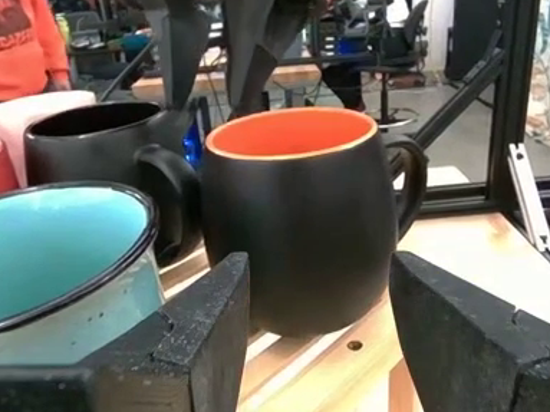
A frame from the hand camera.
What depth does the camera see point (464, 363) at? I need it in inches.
2.9 inches.
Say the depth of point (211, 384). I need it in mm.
70 millimetres.
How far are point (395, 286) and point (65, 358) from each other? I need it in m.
0.104 metres.
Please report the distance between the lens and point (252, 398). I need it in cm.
21.8 centimetres.
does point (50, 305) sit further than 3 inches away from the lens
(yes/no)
Yes.
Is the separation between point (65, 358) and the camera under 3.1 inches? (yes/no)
No.
